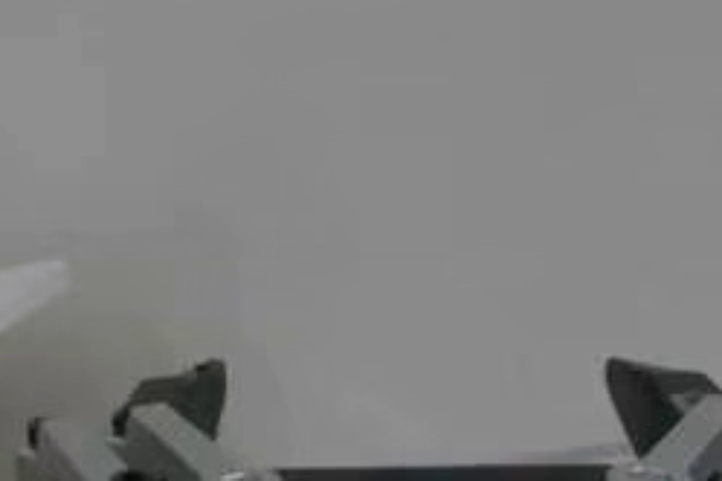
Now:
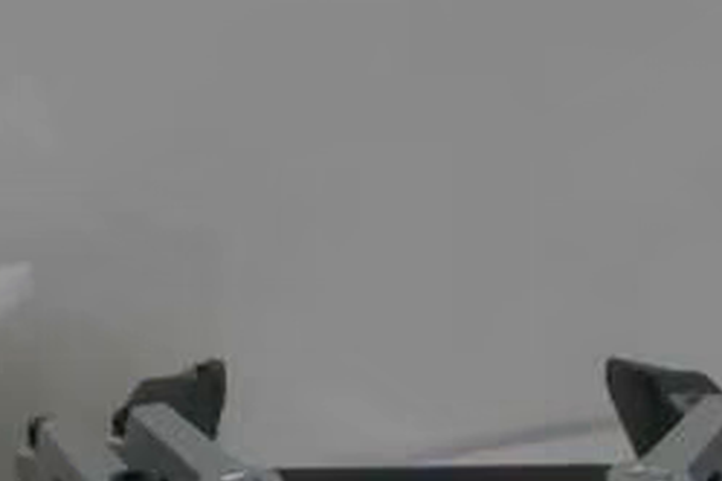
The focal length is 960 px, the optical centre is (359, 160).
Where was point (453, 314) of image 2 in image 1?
[501, 323]
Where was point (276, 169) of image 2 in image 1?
[321, 168]
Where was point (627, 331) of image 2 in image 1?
[684, 347]
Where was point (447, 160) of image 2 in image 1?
[498, 163]
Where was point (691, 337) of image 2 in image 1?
out of view
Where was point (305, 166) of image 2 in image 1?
[351, 166]
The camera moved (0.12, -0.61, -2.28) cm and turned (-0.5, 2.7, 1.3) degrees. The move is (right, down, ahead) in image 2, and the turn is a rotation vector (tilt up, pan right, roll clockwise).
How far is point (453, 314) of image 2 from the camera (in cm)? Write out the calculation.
Same point in image 1: (501, 323)
Lens distortion: small
Without the rotation = (501, 323) rotated by (0.5, -2.7, -1.3) degrees = (458, 311)
Shift in x = 458 - 453 = 5 px, too small to triangulate
Estimated depth ~ 69.2 cm
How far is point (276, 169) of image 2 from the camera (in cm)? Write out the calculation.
Same point in image 1: (321, 168)
Lens distortion: small
Without the rotation = (321, 168) rotated by (0.5, -2.7, -1.3) degrees = (276, 161)
Shift in y = 161 - 169 = -8 px, too small to triangulate
Estimated depth ~ 68.9 cm
